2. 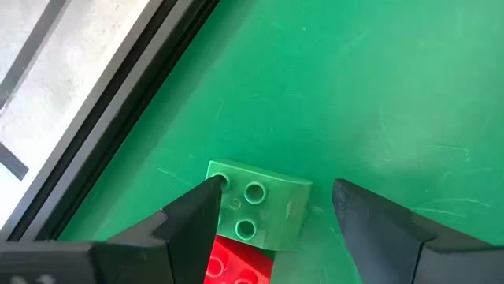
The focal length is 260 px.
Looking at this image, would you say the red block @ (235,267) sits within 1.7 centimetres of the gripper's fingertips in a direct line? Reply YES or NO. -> NO
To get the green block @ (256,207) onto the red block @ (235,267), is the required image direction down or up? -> down
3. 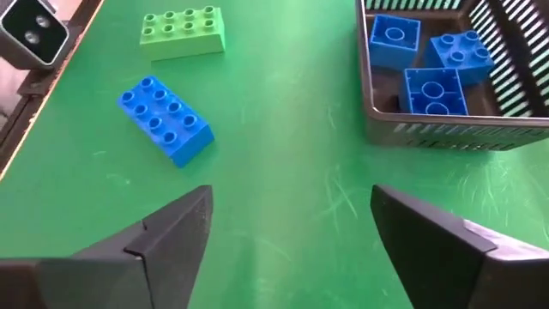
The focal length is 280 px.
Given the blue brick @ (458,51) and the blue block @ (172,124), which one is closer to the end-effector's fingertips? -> blue block
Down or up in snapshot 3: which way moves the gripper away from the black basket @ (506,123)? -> down
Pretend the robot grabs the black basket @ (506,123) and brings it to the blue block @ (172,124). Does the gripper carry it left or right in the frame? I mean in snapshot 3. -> left
